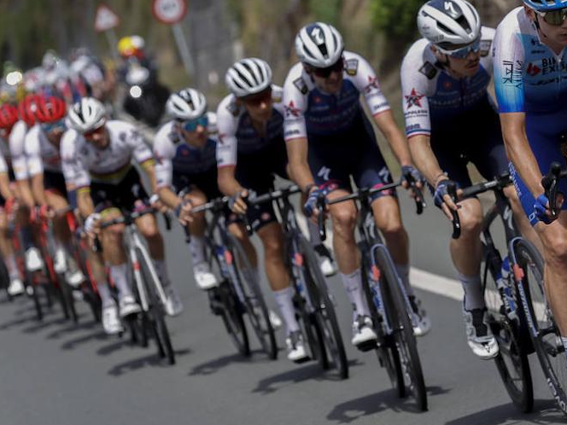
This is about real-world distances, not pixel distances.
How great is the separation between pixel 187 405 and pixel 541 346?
6.28m

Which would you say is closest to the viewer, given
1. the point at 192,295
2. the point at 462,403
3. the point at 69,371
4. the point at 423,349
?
the point at 462,403

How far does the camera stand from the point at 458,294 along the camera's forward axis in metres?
25.2

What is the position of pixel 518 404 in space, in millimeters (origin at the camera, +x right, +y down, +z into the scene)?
(1236, 1012, 16645)

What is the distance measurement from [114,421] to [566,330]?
25.5ft

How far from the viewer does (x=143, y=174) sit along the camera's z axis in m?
64.6

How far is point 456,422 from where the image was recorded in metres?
16.8

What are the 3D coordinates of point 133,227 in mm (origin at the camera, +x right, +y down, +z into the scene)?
(-1242, 124, 26332)

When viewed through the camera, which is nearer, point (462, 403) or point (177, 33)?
point (462, 403)

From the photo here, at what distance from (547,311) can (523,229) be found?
2.44 ft

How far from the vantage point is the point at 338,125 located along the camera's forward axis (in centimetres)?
1937

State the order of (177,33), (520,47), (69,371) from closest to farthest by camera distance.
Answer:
1. (520,47)
2. (69,371)
3. (177,33)

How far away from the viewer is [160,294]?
25450 millimetres

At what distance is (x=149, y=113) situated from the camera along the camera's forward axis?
70.7 m

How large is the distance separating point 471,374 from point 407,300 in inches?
57.5

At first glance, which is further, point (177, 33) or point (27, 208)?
point (177, 33)

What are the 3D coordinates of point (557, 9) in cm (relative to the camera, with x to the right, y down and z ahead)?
(114, -84, 1316)

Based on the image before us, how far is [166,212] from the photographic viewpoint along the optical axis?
82.0ft

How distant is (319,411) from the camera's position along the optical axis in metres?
19.0

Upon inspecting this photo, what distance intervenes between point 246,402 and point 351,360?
1775 millimetres

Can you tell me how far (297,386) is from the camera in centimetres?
2116

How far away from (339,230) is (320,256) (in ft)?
9.26

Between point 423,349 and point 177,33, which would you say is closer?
point 423,349
